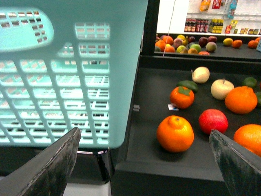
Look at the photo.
Which object lies further away from the lens, the pale green basket located at x=70, y=73 or the point at x=39, y=33?
The point at x=39, y=33.

Which object lies further away from the lens, the point at x=198, y=104 or the point at x=142, y=24?
The point at x=198, y=104.

Which object lies further away from the lens, the point at x=224, y=176 or the point at x=66, y=56?
The point at x=66, y=56.

Which object lies further away from the lens, the point at x=110, y=107 or the point at x=110, y=46?
The point at x=110, y=107.

How far apart are the pale green basket located at x=70, y=73 and the point at x=110, y=107 in real space, point to point, in centimetres?
5.6 cm.

Tell me the distance between the point at x=142, y=24 and the point at x=110, y=46. (in centimetres)
3.2 cm.

